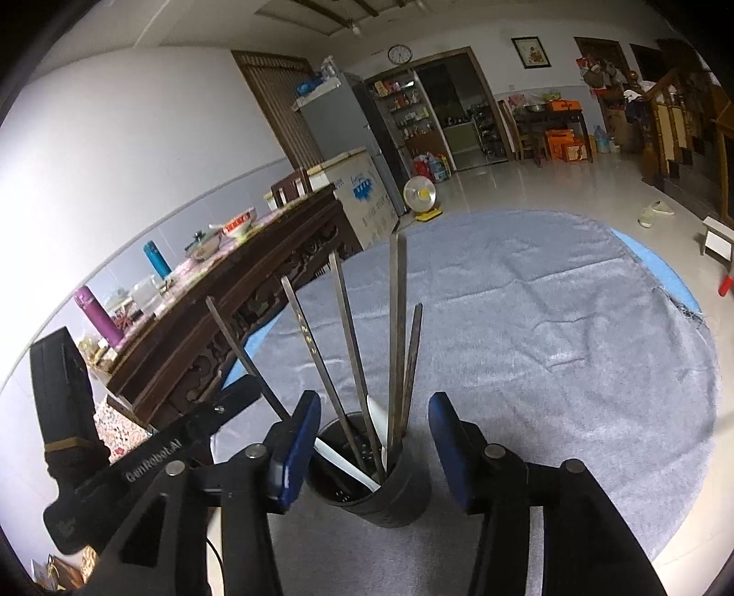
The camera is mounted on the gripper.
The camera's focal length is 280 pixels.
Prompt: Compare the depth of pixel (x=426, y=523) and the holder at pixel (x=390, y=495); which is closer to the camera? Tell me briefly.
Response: Should be the holder at pixel (x=390, y=495).

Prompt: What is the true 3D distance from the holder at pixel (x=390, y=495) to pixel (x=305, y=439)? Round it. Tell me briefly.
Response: Looks like 4 in.

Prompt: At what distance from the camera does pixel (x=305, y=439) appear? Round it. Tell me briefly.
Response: Its depth is about 4 in.

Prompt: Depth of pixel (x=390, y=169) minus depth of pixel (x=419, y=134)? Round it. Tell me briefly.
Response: Roughly -38 in.

